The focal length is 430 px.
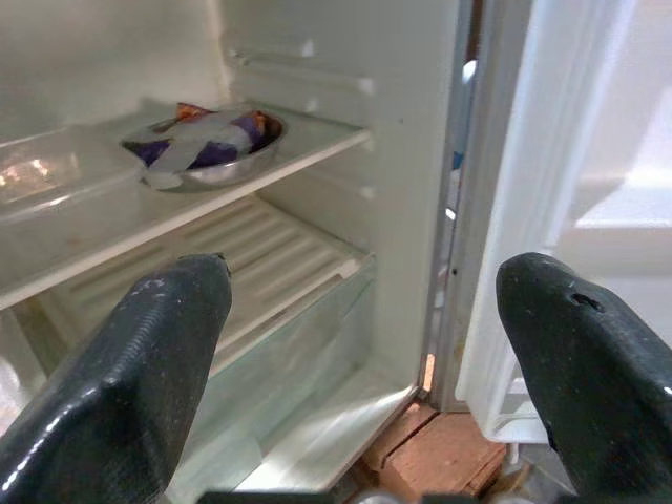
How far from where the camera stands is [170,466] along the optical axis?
0.238 ft

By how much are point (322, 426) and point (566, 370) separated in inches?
24.60

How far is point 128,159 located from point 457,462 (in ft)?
2.035

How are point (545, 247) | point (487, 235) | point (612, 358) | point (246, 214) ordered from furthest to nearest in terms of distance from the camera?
point (246, 214), point (487, 235), point (545, 247), point (612, 358)

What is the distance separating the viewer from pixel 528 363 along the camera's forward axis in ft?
0.289

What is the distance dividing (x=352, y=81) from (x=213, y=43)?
24.3cm

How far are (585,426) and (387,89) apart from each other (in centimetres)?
41.8

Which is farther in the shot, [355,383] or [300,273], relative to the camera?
[355,383]

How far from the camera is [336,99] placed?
0.489m

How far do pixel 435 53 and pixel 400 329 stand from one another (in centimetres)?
38.8

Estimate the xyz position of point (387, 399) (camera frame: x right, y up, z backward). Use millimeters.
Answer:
(80, -238, -681)

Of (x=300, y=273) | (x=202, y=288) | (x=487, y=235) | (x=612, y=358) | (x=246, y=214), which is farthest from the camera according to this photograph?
(x=246, y=214)

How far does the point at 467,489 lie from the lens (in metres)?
0.675

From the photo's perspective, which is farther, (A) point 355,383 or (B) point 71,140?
(A) point 355,383

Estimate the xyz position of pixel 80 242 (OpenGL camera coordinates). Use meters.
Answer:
(-0.191, 0.007, -0.313)

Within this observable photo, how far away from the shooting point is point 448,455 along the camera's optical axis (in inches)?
26.13

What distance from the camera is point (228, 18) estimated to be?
0.547m

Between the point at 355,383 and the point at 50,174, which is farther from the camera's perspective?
the point at 355,383

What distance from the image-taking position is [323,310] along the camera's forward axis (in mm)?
556

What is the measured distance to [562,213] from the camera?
34.5 cm

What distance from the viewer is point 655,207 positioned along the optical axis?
388 millimetres

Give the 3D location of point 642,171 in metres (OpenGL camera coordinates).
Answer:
(0.293, 0.076, -0.404)

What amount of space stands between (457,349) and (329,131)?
13.20 inches
